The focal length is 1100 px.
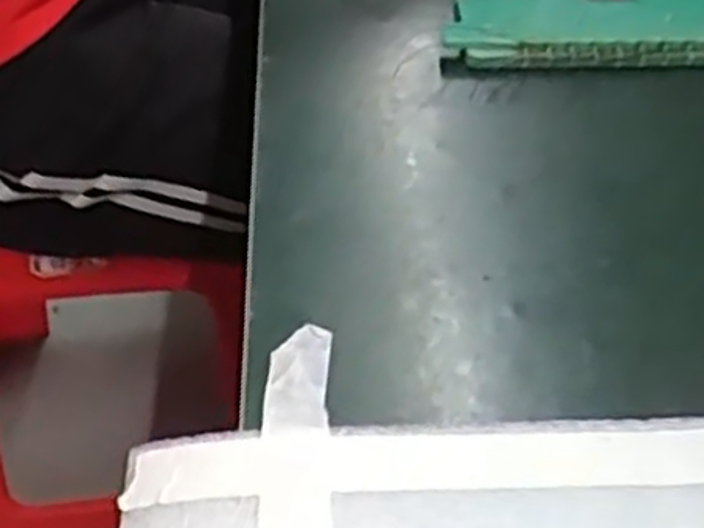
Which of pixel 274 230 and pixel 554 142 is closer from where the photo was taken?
pixel 274 230

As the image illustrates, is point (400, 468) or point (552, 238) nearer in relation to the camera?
point (400, 468)

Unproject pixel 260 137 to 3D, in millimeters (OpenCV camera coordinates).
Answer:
(-37, -51, 442)

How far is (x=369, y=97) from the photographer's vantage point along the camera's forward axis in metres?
0.47

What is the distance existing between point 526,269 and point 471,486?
0.11m

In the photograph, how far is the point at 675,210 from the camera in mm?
412

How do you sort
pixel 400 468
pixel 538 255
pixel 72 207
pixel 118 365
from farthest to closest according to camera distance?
pixel 118 365 → pixel 72 207 → pixel 538 255 → pixel 400 468

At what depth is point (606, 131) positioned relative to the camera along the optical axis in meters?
0.46

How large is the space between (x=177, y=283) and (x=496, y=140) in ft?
1.51

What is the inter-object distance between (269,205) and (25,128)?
0.38 m

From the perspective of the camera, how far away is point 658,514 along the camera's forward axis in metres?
0.30

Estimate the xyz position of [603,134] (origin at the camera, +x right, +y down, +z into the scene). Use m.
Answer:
(0.104, -0.053, 0.457)

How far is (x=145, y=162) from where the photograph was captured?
767 mm

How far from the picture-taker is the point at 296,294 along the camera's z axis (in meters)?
0.37

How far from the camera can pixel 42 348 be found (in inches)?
56.82

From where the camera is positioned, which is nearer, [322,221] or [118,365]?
[322,221]

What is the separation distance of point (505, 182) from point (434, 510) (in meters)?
0.17

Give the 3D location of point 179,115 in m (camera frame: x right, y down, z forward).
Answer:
(-0.121, -0.104, 0.772)

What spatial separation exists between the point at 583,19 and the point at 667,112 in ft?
0.19

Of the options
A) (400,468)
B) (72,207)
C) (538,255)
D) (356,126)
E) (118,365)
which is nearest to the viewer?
(400,468)

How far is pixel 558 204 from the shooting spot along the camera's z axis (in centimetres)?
42.1

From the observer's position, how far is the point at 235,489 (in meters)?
0.30

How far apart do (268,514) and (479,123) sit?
21.7cm
